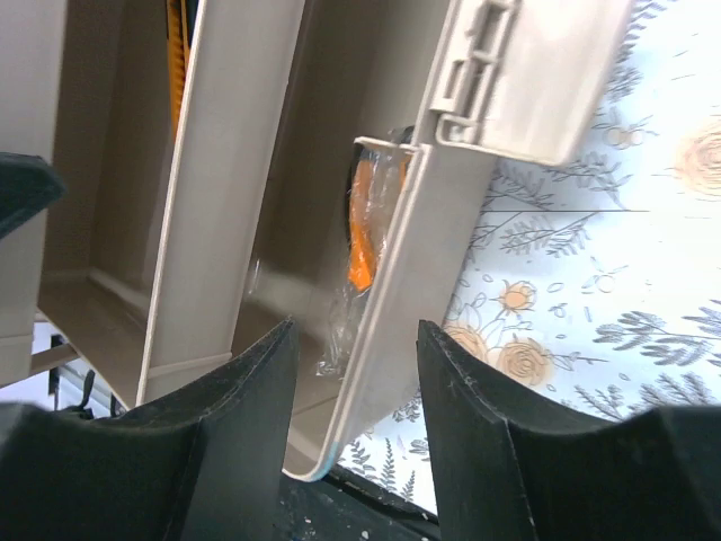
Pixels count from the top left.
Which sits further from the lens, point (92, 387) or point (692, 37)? Point (92, 387).
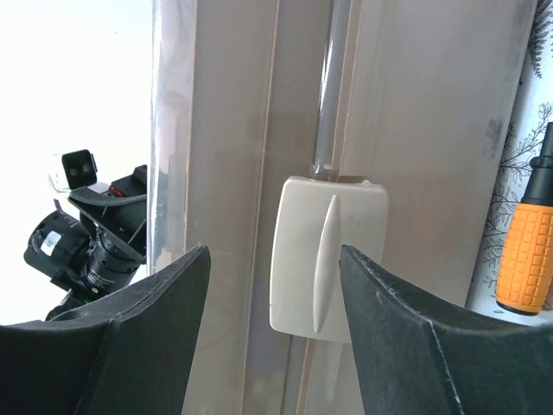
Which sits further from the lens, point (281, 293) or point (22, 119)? Point (22, 119).
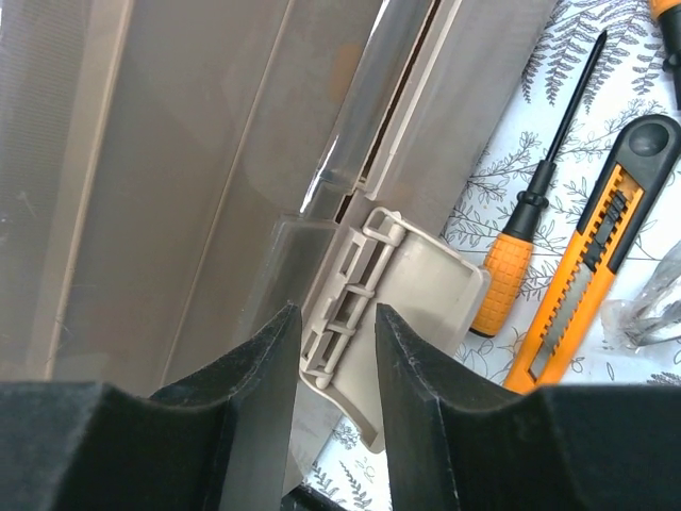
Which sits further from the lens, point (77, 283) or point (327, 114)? Point (327, 114).
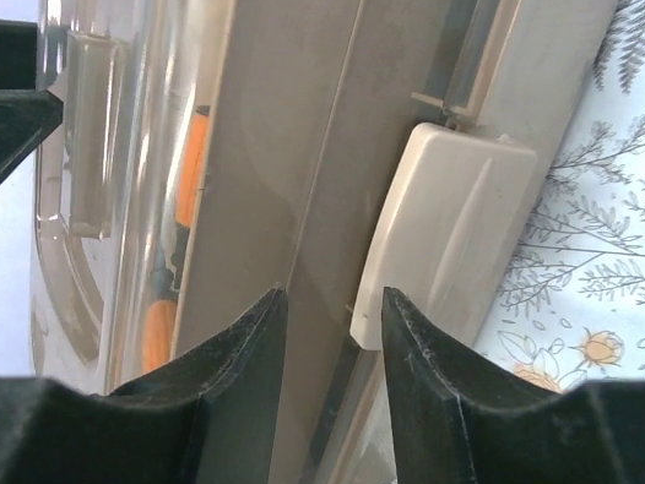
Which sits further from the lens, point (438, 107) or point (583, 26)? Point (583, 26).
